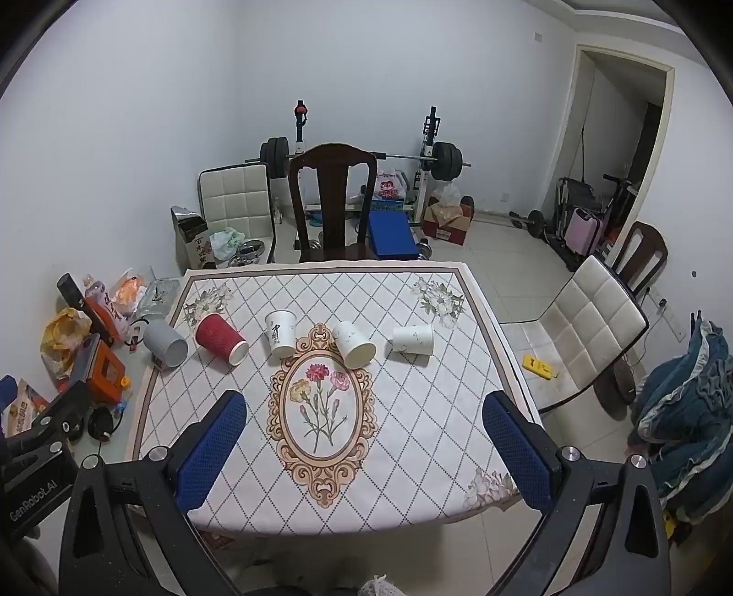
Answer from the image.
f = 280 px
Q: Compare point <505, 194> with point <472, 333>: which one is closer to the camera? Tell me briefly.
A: Looking at point <505, 194> and point <472, 333>, what sits nearer the lens is point <472, 333>.
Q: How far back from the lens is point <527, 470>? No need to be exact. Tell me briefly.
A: From the viewpoint of this photo, point <527, 470> is 7 cm away.
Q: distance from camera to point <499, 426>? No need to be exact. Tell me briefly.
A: Point <499, 426> sits 9 cm from the camera.
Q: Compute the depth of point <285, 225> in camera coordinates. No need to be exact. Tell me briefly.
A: From the viewpoint of this photo, point <285, 225> is 232 cm away.
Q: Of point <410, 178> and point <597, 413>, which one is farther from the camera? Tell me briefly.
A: Between point <410, 178> and point <597, 413>, the one that lies farther from the camera is point <410, 178>.
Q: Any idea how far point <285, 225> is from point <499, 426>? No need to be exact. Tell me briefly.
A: Taking depth into account, point <285, 225> and point <499, 426> are 247 cm apart.
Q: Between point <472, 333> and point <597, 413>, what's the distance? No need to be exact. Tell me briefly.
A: The segment joining point <472, 333> and point <597, 413> has a length of 134 cm.
